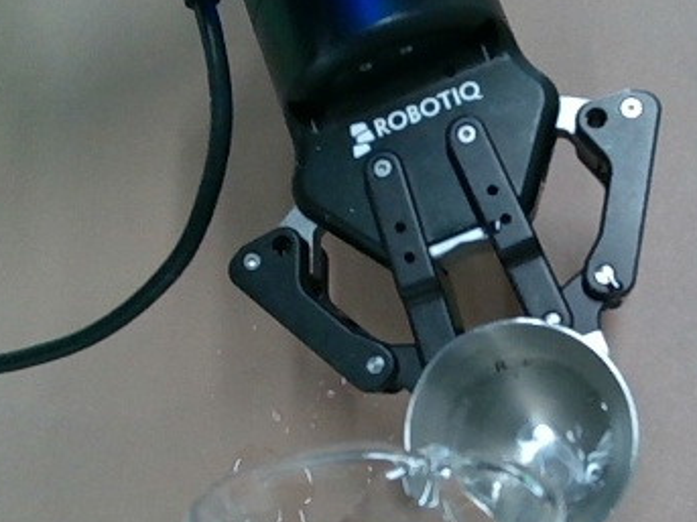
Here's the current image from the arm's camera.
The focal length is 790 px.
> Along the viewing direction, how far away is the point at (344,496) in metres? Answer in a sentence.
The point at (344,496) has a depth from the camera of 0.163 m.
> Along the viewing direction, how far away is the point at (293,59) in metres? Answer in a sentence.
The point at (293,59) has a depth from the camera of 0.219 m.
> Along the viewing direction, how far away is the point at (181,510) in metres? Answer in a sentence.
The point at (181,510) has a depth from the camera of 0.329 m.
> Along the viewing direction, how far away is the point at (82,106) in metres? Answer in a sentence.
The point at (82,106) has a depth from the camera of 0.419 m.
